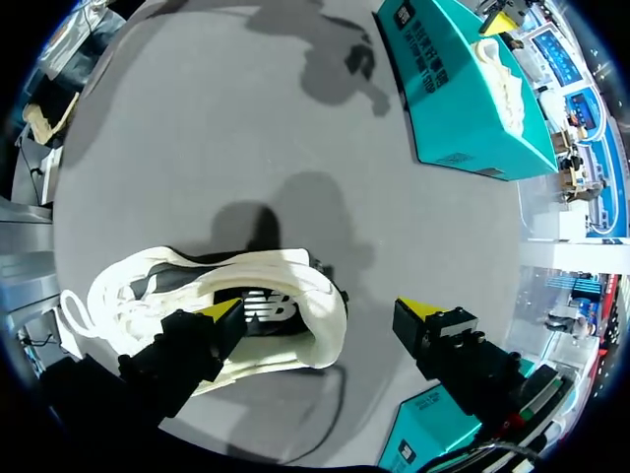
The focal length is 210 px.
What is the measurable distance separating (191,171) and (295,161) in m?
0.118

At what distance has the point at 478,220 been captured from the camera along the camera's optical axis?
28.1 cm

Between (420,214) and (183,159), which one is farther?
(420,214)

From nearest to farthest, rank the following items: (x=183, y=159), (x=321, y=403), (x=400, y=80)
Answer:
(x=183, y=159) → (x=321, y=403) → (x=400, y=80)

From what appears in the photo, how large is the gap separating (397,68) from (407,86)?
5.1 centimetres

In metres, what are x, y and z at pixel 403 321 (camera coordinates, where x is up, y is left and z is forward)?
(-0.046, -0.041, 0.089)

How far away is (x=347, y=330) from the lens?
22.7 cm

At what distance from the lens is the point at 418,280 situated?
250 mm

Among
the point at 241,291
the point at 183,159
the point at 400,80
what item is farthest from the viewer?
the point at 400,80

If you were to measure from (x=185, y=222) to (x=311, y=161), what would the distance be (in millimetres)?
153

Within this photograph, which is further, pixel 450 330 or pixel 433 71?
pixel 433 71

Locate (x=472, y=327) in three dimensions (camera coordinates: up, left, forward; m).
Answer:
(-0.040, -0.061, 0.060)

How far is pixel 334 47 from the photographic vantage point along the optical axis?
0.233 metres

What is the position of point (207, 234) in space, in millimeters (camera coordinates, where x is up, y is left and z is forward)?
(-7, 117, 196)

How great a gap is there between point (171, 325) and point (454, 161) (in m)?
0.320

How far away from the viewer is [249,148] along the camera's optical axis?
20.8 centimetres

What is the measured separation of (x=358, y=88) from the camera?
0.780ft

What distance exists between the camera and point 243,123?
0.675 ft

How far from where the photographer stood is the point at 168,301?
3.97 inches

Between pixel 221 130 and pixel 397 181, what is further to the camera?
pixel 397 181

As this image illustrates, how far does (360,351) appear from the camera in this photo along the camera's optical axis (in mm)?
231

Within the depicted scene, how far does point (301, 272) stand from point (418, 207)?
0.182 metres

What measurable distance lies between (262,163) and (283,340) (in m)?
0.175
